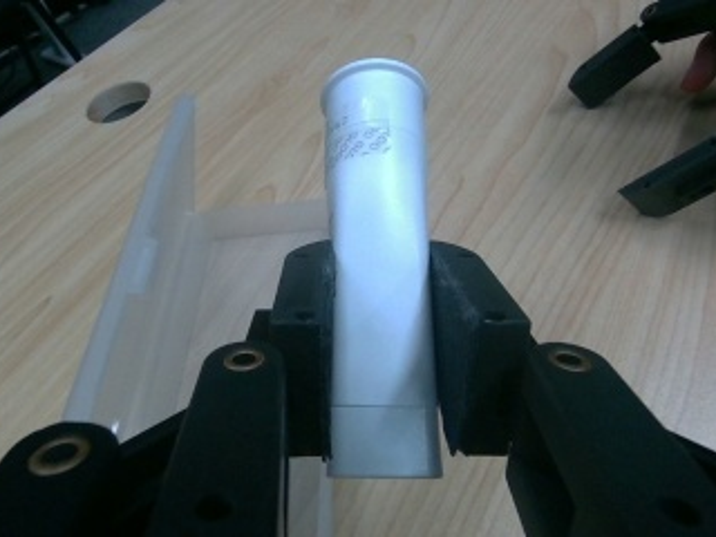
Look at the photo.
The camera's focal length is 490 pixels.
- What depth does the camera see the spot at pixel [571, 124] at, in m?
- 0.272 meters.
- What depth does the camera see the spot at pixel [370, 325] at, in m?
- 0.094 meters.
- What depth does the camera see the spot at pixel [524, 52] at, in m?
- 0.316 meters.
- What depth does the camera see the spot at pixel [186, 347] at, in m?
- 0.216 meters.
